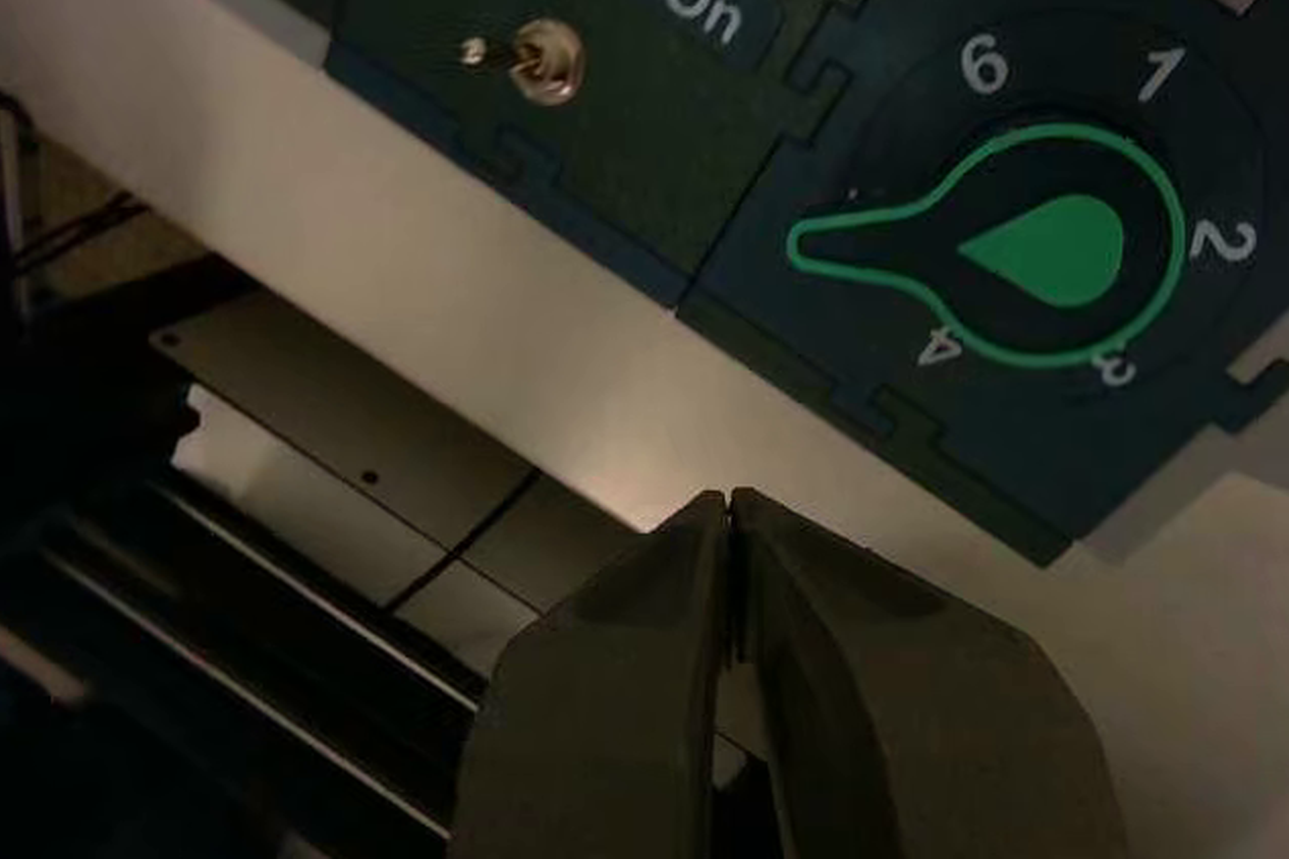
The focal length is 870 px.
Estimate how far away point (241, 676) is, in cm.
34.2
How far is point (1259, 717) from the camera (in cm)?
28.3
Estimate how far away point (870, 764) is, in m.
0.070
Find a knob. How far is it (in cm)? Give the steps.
Pixel: (1068, 247)
Opposite edges: (955, 163), (1046, 370)
Apparent size = sqrt((1046 - 955)**2 + (370 - 163)**2) = 226 px
Real size ~ 4.0 cm
Depth = focal length * real size / apparent size = 870 * 4.0 / 226 = 15.4 cm
